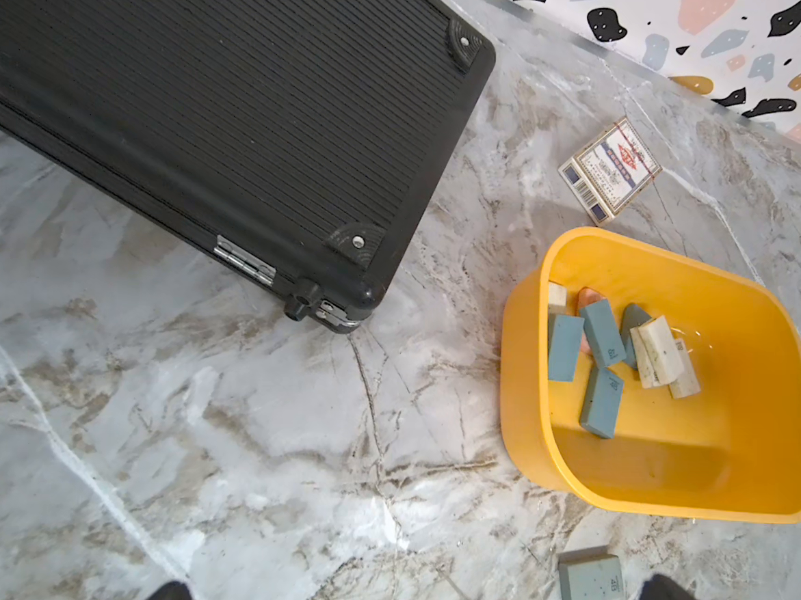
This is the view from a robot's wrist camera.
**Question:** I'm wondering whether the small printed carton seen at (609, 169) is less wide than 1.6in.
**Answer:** No

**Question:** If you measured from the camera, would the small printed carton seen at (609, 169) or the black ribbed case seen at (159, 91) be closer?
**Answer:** The black ribbed case

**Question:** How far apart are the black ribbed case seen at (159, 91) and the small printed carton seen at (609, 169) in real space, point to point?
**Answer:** 33cm

